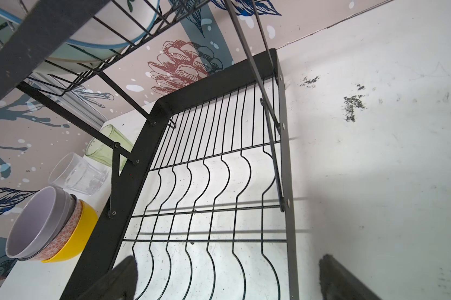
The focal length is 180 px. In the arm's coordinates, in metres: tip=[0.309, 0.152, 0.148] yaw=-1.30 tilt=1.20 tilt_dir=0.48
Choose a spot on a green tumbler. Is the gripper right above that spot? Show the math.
Green tumbler: pixel (98, 151)
Spot straight below the gripper: (288, 289)
Gap right in the image ≈ -0.328 m
Gap up in the image ≈ 0.236 m
Image right, in the arm's axes = (cos(yaw), sin(yaw)) = (cos(-1.30), sin(-1.30)) = (0.267, -0.964)
Image up, in the arm's axes = (-sin(yaw), cos(yaw)) = (0.964, 0.267)
Move = gap right × image right + gap up × image up = -0.328 × (0.267, -0.964) + 0.236 × (0.964, 0.267) = (0.140, 0.379) m
Target = tip + move = (0.309, 0.152) + (0.140, 0.379) = (0.449, 0.531) m
Length of the move = √(0.140² + 0.379²) = 0.404 m
Lined up (within 0.02 m)? 0.404 ≥ 0.02, so no
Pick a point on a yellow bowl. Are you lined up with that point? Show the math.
Yellow bowl: pixel (76, 243)
Spot straight below the gripper: (288, 289)
Gap right in the image ≈ -0.360 m
Gap up in the image ≈ 0.080 m
Image right, in the arm's axes = (cos(yaw), sin(yaw)) = (cos(-1.30), sin(-1.30)) = (0.267, -0.964)
Image up, in the arm's axes = (-sin(yaw), cos(yaw)) = (0.964, 0.267)
Move = gap right × image right + gap up × image up = -0.360 × (0.267, -0.964) + 0.080 × (0.964, 0.267) = (-0.019, 0.368) m
Target = tip + move = (0.309, 0.152) + (-0.019, 0.368) = (0.290, 0.520) m
Length of the move = √((-0.019)² + 0.368²) = 0.368 m
Lined up (within 0.02 m)? 0.368 ≥ 0.02, so no
